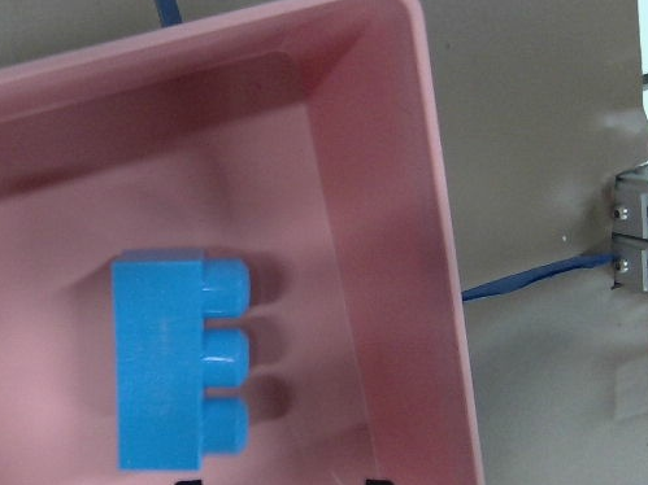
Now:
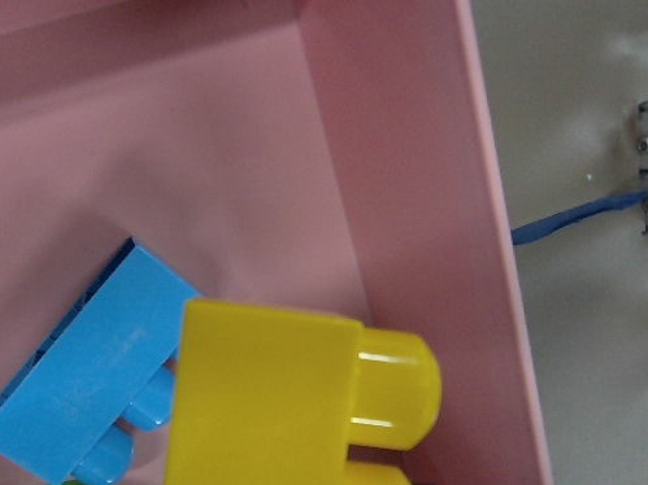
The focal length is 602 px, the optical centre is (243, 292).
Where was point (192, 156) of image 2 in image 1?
[206, 216]
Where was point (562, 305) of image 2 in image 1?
[531, 348]
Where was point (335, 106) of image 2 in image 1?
[334, 180]
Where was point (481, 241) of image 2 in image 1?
[443, 329]
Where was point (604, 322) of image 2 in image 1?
[568, 363]
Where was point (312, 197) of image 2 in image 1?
[309, 252]
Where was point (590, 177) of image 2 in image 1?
[565, 238]
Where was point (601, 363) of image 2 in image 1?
[563, 399]
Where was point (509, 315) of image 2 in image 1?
[462, 391]
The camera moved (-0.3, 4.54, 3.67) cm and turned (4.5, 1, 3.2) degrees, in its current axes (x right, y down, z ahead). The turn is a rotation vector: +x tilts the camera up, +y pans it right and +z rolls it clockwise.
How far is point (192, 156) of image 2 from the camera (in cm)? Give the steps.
Same point in image 1: (206, 216)
Lens distortion: small
Without the rotation = (206, 216) rotated by (-4.5, -1, -3.2) degrees = (193, 266)
Shift in y = 266 - 156 = 110 px
Pixels from centre = 266 - 292 = -26 px
Depth = (focal length * move down - pixels from centre * move ahead) / shift = (602 * 4.54 - (-26) * 3.67) / 110 = (2733.08 - (-95.42)) / 110 = 2828.5 / 110 = 25.7 cm
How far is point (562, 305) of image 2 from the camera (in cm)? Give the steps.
Same point in image 1: (531, 348)
Lens distortion: small
Without the rotation = (531, 348) rotated by (-4.5, -1, -3.2) degrees = (525, 379)
Shift in y = 379 - 305 = 74 px
Pixels from centre = 379 - 292 = 87 px
Depth = (focal length * move down - pixels from centre * move ahead) / shift = (602 * 4.54 - 87 * 3.67) / 74 = (2733.08 - 319.29) / 74 = 2413.79 / 74 = 32.6 cm
